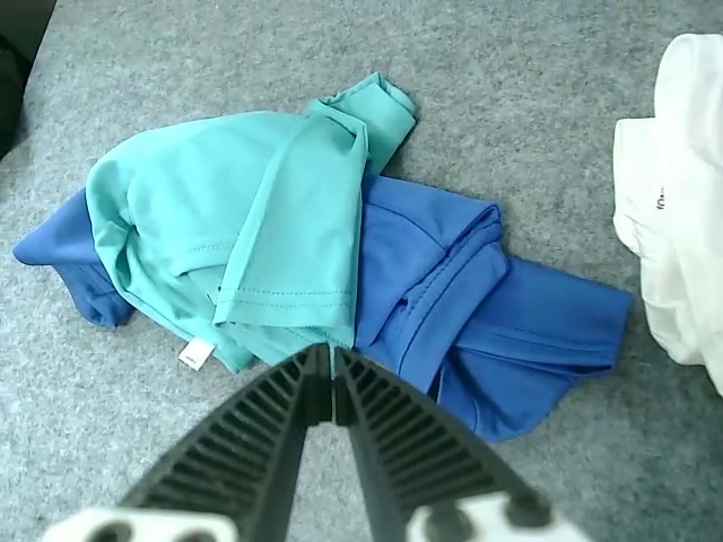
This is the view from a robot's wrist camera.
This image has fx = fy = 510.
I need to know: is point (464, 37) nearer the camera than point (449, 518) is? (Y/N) N.
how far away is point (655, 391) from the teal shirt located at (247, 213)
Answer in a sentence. I get 21.5 cm.
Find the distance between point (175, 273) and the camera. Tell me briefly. Close to 28.0 cm.
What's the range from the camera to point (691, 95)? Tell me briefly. Around 22.7 cm.
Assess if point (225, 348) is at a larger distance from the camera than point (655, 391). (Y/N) Y.
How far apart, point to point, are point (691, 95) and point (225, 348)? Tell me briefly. Roughly 25.8 cm.
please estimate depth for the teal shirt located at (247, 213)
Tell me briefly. Somewhere near 27.4 cm.
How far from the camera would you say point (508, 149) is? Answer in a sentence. Its depth is about 28.6 cm.
